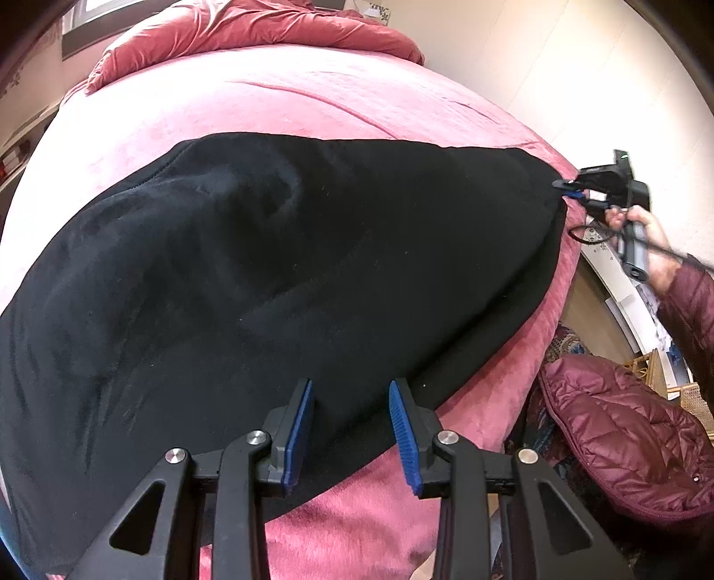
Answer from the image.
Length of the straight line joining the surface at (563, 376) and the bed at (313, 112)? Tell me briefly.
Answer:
Looks like 0.432 m.
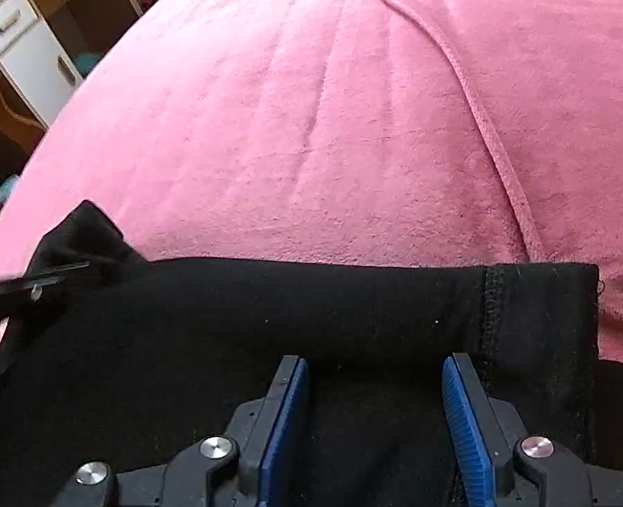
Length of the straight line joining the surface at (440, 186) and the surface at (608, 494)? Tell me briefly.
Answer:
Looks like 0.144 m.
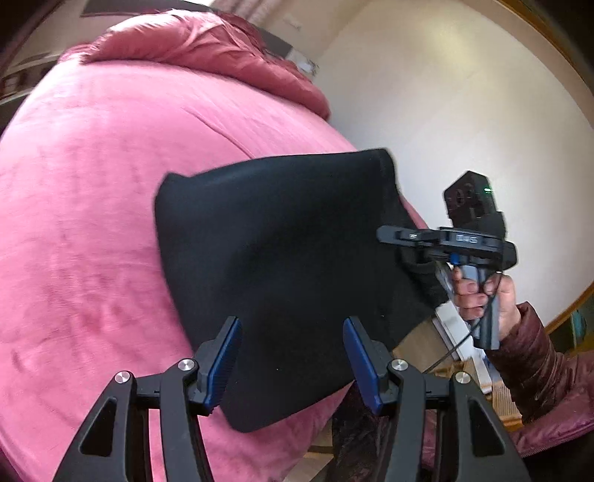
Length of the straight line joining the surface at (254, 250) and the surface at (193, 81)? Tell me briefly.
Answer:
Looks like 0.792 m.
